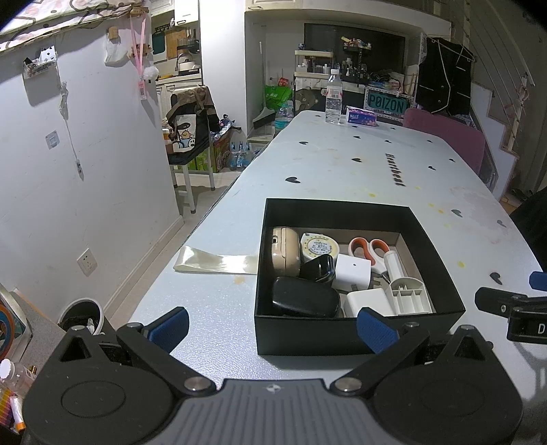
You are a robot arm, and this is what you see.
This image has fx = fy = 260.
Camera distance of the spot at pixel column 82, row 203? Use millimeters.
819
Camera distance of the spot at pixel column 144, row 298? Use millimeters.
277
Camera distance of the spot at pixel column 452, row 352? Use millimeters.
65
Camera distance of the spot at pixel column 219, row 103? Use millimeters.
2010
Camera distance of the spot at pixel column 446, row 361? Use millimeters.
61
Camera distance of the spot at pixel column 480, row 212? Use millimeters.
454
